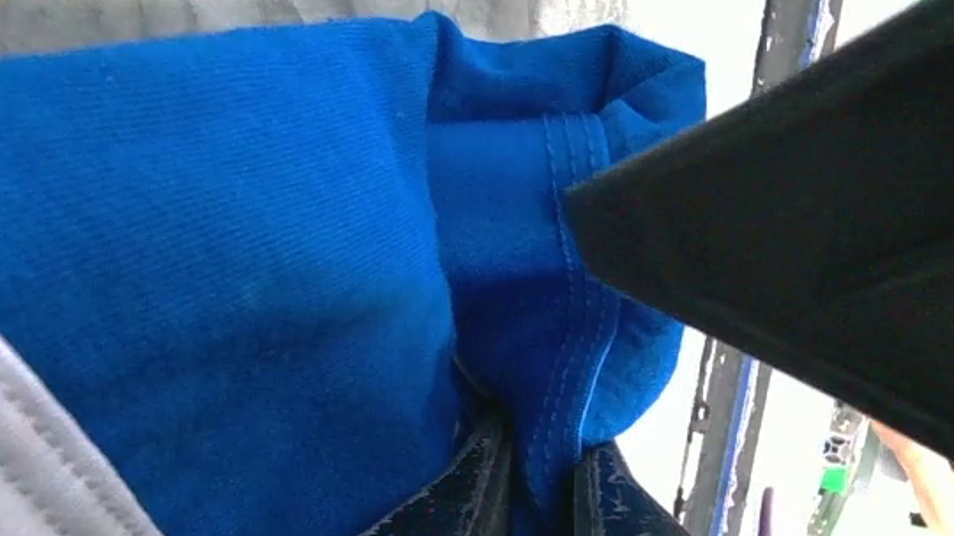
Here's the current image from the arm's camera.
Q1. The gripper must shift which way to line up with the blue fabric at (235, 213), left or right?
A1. left

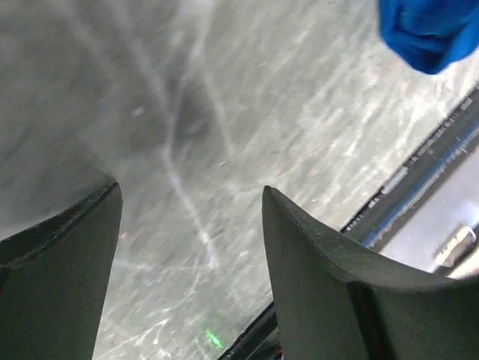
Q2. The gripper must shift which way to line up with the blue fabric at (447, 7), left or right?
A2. right

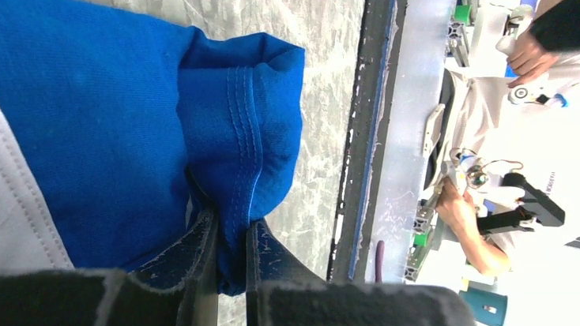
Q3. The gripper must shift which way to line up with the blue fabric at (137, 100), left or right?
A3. left

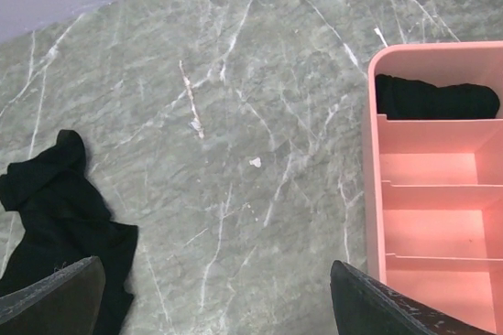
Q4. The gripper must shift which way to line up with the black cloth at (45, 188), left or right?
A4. left

